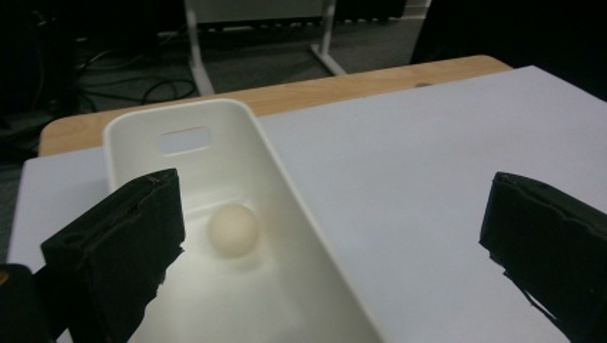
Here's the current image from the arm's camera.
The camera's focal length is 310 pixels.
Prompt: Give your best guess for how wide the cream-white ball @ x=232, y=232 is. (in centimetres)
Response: The cream-white ball @ x=232, y=232: about 4.0 cm.

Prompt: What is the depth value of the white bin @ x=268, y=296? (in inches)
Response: It's about 9.1 in away.

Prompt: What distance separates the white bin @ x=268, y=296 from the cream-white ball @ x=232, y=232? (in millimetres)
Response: approx 55 mm

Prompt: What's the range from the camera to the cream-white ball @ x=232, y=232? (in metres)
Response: About 0.240 m.

